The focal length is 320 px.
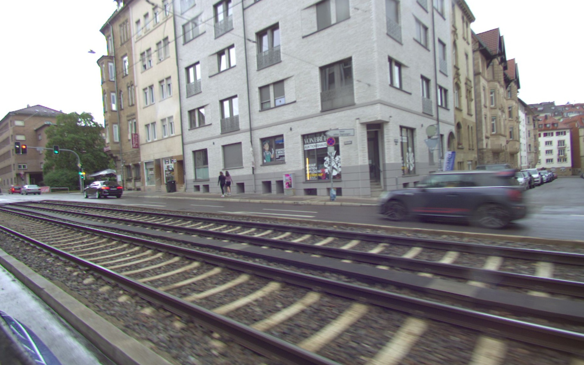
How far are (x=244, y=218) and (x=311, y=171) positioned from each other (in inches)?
378

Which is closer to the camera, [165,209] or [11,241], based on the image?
[11,241]

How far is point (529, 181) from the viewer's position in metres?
7.37

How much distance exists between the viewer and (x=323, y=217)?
1073 cm

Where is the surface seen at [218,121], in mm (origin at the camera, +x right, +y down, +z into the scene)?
(-5691, -4545, 24849)

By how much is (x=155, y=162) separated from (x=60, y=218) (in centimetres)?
1876

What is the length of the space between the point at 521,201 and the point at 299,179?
13485 mm

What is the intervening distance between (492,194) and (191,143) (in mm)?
23923

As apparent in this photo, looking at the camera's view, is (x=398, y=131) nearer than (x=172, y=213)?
No

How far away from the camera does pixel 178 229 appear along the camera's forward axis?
9.13 metres

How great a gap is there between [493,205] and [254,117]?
55.6ft

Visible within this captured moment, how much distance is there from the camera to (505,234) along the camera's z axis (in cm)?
608

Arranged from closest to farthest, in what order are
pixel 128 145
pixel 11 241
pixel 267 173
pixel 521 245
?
pixel 521 245
pixel 11 241
pixel 267 173
pixel 128 145

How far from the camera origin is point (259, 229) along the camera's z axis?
30.1ft

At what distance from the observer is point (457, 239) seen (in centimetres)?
644

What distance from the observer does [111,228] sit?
997cm

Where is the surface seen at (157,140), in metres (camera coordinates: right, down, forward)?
(-13.06, -3.95, 31.30)

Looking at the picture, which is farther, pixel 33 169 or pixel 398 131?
pixel 33 169

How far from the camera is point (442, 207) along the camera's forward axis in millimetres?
8573

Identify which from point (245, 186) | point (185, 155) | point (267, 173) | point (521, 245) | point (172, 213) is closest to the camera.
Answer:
point (521, 245)

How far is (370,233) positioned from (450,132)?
882 inches

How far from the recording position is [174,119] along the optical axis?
95.4 feet

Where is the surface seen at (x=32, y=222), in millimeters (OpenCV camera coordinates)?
(-10905, 1644, 13521)
